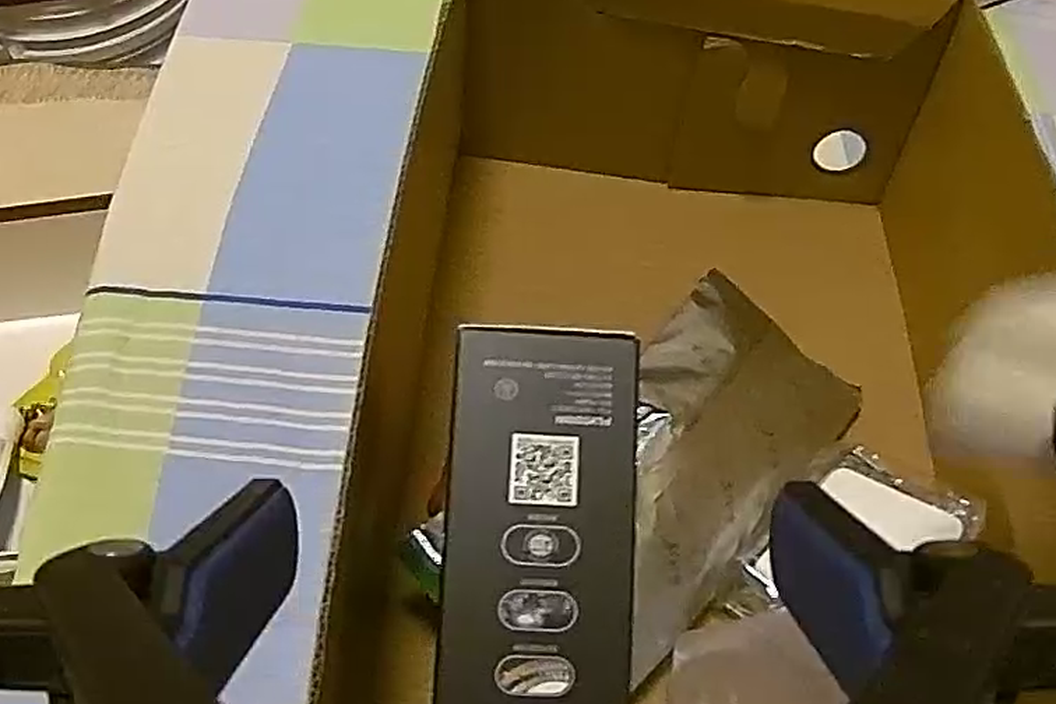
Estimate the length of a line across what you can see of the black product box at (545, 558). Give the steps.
Physical size ≈ 4.3 cm
Edges: (444, 553), (632, 563)
Size in the image = √((632 − 444)² + (563 − 553)²) = 188 px
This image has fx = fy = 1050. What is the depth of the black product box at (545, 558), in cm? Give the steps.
Depth = focal length × physical size / size in the image = 1050 × 4.3 / 188 = 24.0 cm
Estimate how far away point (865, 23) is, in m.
0.411
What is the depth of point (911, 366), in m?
0.428
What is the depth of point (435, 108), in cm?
35.1
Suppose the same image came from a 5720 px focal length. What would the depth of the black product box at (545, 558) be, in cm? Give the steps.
Depth = focal length × physical size / size in the image = 5720 × 4.3 / 188 = 130.8 cm
